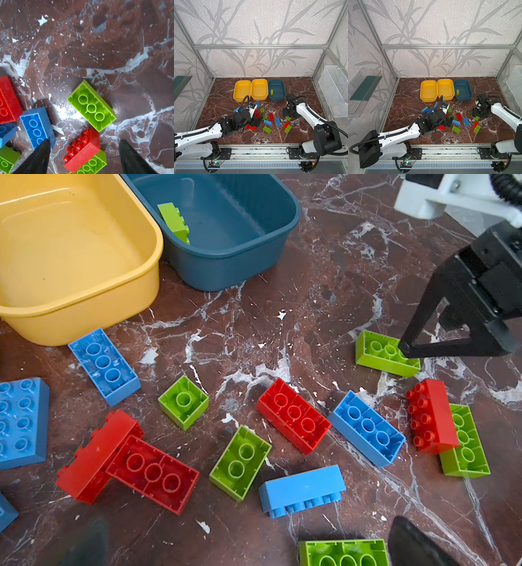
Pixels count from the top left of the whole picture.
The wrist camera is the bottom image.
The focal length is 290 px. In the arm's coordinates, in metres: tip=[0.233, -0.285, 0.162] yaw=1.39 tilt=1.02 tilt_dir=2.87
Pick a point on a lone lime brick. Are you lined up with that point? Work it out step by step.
Lone lime brick: pixel (385, 353)
Where the gripper would land if it went straight down: (215, 550)
Error right in the image ~ 0.176 m
Error up in the image ~ 0.172 m
Image right, in the arm's axes = (cos(yaw), sin(yaw)) = (cos(1.39), sin(1.39)) = (0.180, 0.984)
Image up, in the arm's axes = (-sin(yaw), cos(yaw)) = (-0.984, 0.180)
Move = error right * image right + error up * image up = 0.176 * (0.180, 0.984) + 0.172 * (-0.984, 0.180) = (-0.138, 0.204) m
Target = tip + move = (0.233, -0.285) + (-0.138, 0.204) = (0.095, -0.081) m
Length of the move = sqrt((-0.138)**2 + 0.204**2) = 0.246 m
Lined up (within 0.02 m)? 0.246 >= 0.02, so no
